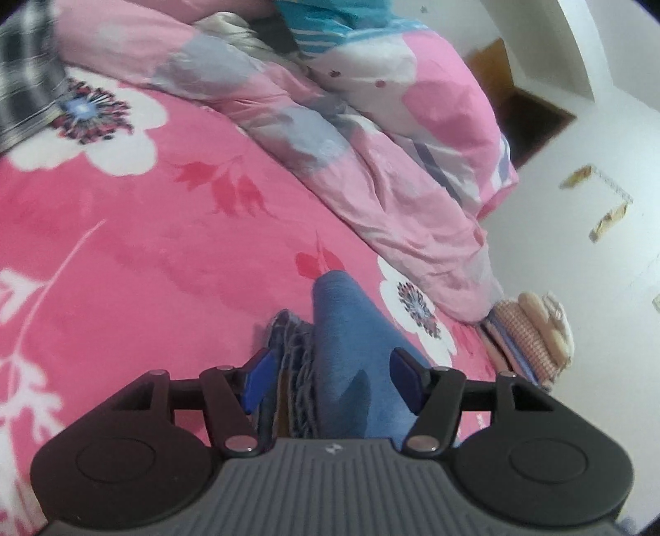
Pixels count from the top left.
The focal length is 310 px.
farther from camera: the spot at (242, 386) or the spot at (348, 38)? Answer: spot at (348, 38)
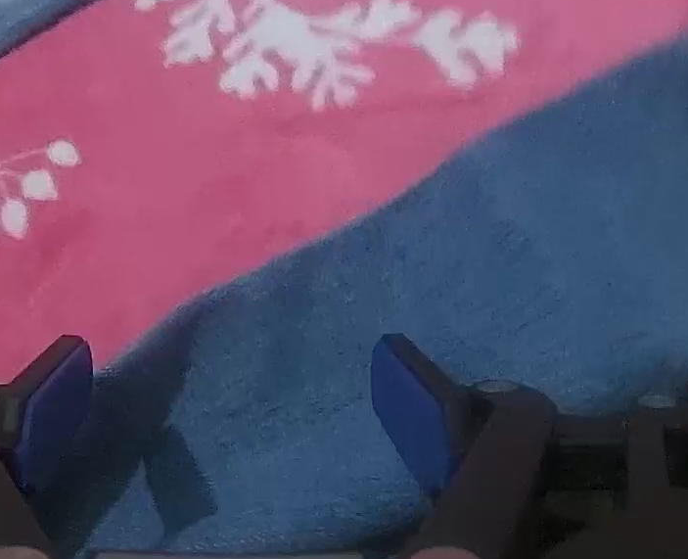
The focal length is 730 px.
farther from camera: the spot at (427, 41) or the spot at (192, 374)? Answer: spot at (427, 41)
